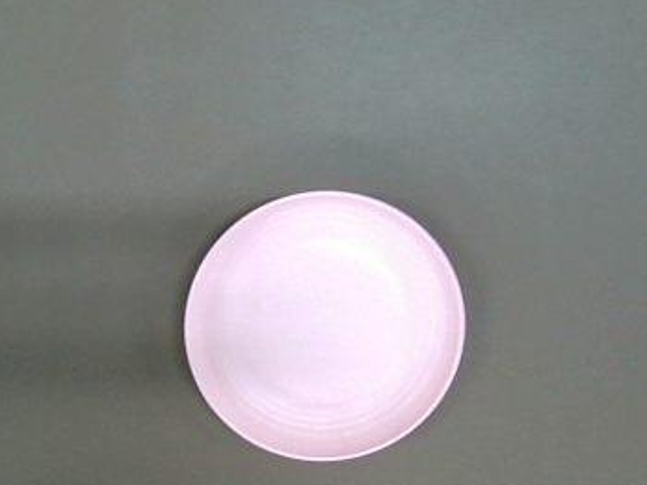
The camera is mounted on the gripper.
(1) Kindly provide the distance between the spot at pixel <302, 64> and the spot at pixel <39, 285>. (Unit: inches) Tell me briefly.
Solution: 9.6 inches or so.
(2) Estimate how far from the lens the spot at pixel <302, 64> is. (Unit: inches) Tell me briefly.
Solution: Roughly 19.7 inches from the viewpoint.
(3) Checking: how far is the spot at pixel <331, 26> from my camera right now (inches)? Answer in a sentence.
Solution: It's roughly 19.6 inches from the lens.
